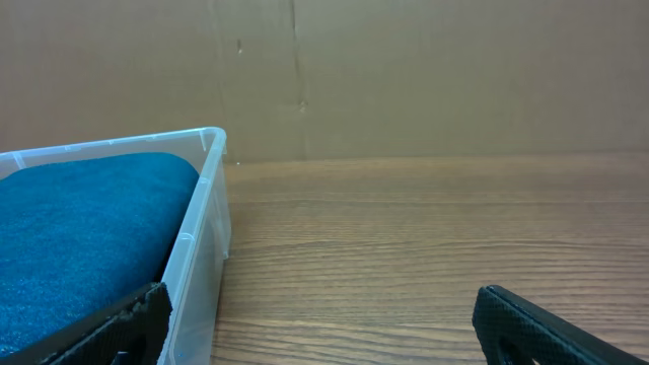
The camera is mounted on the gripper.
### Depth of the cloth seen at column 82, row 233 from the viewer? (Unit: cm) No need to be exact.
That's 21 cm.

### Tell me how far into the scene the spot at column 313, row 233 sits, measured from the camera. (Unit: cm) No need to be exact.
Somewhere near 43 cm.

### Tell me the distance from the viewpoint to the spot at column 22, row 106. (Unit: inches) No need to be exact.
The spot at column 22, row 106 sits about 26 in away.

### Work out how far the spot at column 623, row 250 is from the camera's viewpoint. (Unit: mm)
Somewhere near 353 mm.

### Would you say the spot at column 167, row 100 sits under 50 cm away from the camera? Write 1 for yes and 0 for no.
0

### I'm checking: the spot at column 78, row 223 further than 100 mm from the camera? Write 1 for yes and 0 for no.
1

